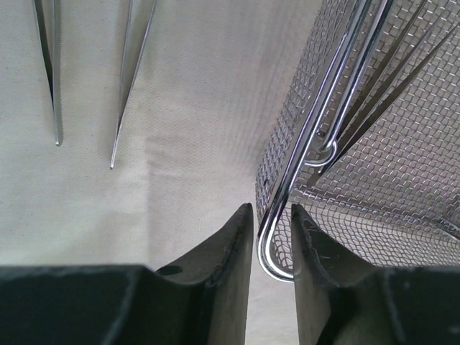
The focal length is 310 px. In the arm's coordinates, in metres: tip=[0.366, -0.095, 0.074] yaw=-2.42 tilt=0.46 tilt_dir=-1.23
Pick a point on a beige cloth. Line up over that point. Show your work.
Beige cloth: at (60, 211)
Going straight down, the gripper lands at: (271, 210)
Offset right in the picture ≈ -0.125 m
Offset up in the picture ≈ -0.024 m
Picture right, in the arm's axes = (cos(yaw), sin(yaw)) = (cos(-2.42), sin(-2.42)) = (-0.751, -0.661)
Picture up, in the arm's axes = (-sin(yaw), cos(yaw)) = (0.661, -0.751)
Move = offset right × picture right + offset up × picture up = -0.125 × (-0.751, -0.661) + (-0.024) × (0.661, -0.751) = (0.078, 0.101) m
New position = tip + move = (0.366, -0.095) + (0.078, 0.101) = (0.444, 0.006) m
Distance to move = √(0.078² + 0.101²) = 0.128 m
Lined up before moving (within 0.02 m)? 0.128 ≥ 0.02, so no
